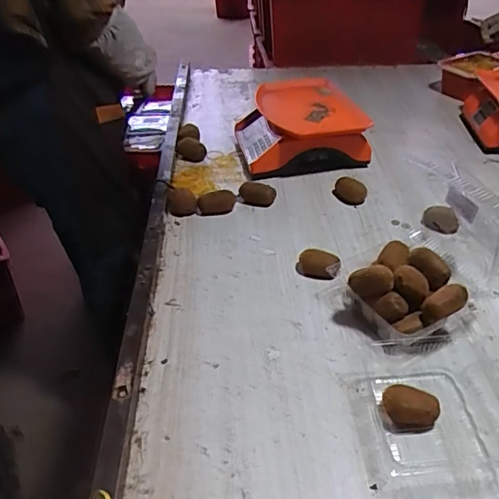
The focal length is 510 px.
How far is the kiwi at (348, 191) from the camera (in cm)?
113.4
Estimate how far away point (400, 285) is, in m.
0.754
